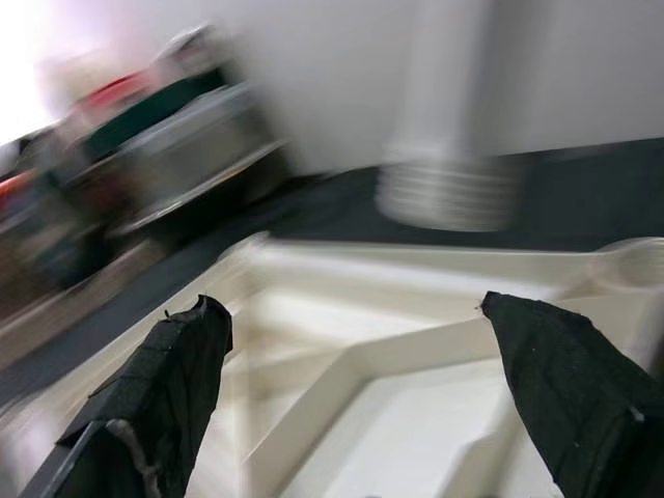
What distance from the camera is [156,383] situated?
0.066 meters

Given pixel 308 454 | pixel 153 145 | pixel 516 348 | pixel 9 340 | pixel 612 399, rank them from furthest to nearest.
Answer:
pixel 9 340 > pixel 153 145 > pixel 308 454 > pixel 516 348 > pixel 612 399

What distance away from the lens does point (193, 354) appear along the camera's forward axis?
0.081 metres

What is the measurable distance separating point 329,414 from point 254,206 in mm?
650

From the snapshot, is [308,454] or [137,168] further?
[137,168]

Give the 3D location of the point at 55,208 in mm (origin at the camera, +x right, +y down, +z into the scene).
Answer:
(-698, -102, 1046)

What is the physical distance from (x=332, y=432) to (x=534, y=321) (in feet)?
0.818

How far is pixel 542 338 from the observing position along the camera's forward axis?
81 millimetres

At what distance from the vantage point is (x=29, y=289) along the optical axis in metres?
1.002

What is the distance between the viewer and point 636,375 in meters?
0.067

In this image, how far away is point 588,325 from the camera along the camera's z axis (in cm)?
7.8

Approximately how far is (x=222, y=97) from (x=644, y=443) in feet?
3.027

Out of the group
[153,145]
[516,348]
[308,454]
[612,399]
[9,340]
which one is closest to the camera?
[612,399]

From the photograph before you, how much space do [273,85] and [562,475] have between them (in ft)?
2.955

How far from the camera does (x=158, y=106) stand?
0.849 metres

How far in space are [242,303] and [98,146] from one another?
1.873 ft

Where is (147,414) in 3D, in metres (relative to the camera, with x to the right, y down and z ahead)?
(-0.028, 0.025, 0.063)

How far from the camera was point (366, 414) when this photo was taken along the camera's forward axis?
29.7 cm

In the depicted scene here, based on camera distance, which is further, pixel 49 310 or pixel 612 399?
pixel 49 310

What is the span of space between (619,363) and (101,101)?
1.333m

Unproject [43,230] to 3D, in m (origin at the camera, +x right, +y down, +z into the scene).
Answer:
(-0.707, -0.044, 1.015)

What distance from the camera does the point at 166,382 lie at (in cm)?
6.8

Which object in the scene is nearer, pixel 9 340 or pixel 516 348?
pixel 516 348
